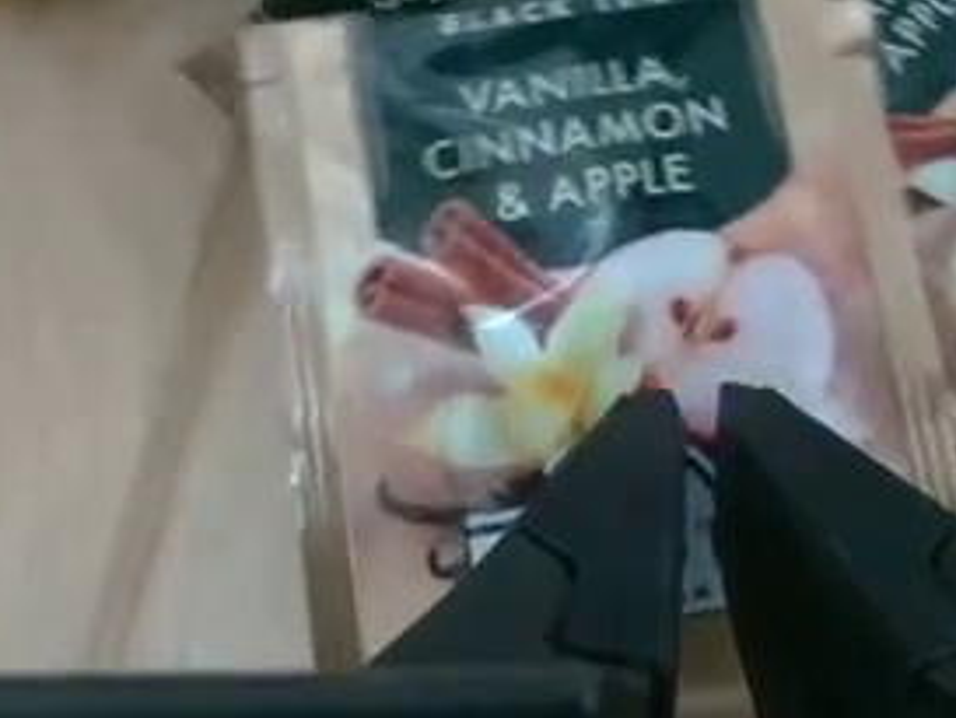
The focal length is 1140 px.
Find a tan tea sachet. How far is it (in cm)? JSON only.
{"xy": [583, 187], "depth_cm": 11.3}
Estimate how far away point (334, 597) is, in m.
0.104
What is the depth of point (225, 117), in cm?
13.8
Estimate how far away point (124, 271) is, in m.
0.129
